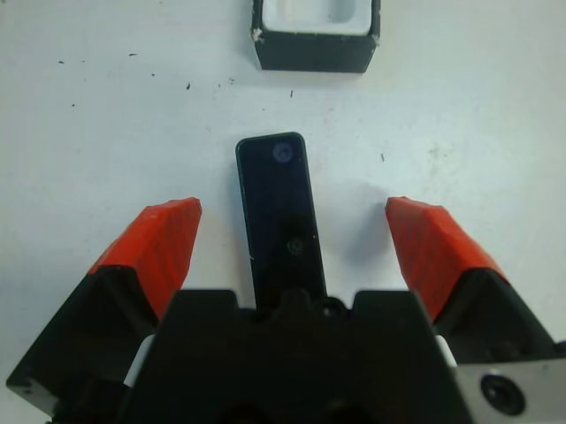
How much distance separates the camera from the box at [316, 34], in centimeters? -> Roughly 9.8 centimeters from the viewpoint.
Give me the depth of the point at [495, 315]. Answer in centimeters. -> I'd estimate 6.6 centimeters.
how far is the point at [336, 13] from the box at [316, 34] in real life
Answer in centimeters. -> Around 3.3 centimeters.
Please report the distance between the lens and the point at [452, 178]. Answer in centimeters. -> That's 11.8 centimeters.
